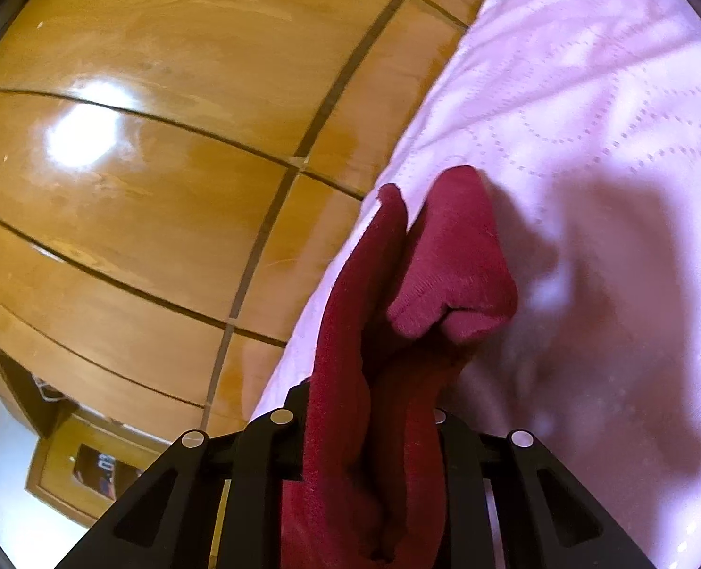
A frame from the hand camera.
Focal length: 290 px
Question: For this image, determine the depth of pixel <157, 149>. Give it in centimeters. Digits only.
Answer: 38.8

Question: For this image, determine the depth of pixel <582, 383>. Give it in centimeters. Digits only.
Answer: 9.2

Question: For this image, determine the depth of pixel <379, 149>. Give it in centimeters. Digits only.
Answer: 43.8

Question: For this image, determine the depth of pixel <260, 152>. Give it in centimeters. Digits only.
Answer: 42.4

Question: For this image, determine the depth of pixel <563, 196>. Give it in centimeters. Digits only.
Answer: 13.2

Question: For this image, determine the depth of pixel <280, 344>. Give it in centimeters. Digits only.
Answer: 65.2

